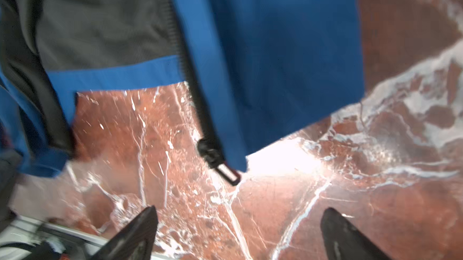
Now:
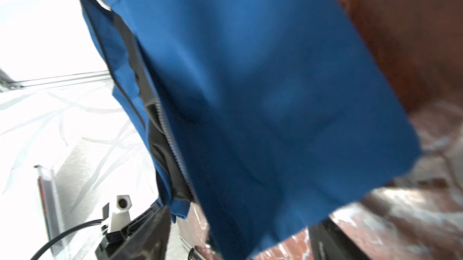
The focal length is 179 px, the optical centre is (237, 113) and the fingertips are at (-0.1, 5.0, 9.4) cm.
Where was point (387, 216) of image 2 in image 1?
[319, 140]
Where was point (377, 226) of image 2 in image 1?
[310, 148]
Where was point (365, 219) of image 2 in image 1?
[303, 144]
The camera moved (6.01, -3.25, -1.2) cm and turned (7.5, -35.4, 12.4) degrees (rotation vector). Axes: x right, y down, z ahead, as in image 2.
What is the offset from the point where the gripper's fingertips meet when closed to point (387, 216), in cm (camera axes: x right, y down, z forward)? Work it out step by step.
Same point in image 1: (319, 140)
Lens distortion: small
Without the rotation = (319, 140) rotated by (-7.5, 35.4, -12.4) degrees = (570, 145)
Shift in x = 570 - 387 = 183 px
Pixels from centre = 570 - 237 = 333 px
Depth = (focal length * move right - pixels from centre * move ahead) / shift = (179 * 6.01 - 333 * (-1.2)) / 183 = (1075.79 - (-399.6)) / 183 = 1475.39 / 183 = 8.1 cm
Right of the camera: about 6.8 cm
Down from the camera: about 4.4 cm
From the fingertips = (right, down, depth) - fingertips = (6.8, 4.4, 8.1) - (-0.1, 5.0, 9.4) = (6.9, -0.6, -1.3) cm
Would closing now pinch that exact spot? no
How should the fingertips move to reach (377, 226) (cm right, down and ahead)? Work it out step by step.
Same point in image 1: (310, 148)
Lens distortion: small
Without the rotation = (310, 148) rotated by (-7.5, 35.4, -12.4) degrees = (547, 162)
Shift in x = 547 - 377 = 170 px
Pixels from centre = 547 - 237 = 310 px
Depth = (focal length * move right - pixels from centre * move ahead) / shift = (179 * 6.01 - 310 * (-1.2)) / 170 = (1075.79 - (-372)) / 170 = 1447.79 / 170 = 8.5 cm
Right of the camera: about 6.7 cm
Down from the camera: about 5.1 cm
From the fingertips = (right, down, depth) - fingertips = (6.7, 5.1, 8.5) - (-0.1, 5.0, 9.4) = (6.8, 0.1, -0.9) cm
Would closing now pinch that exact spot? no
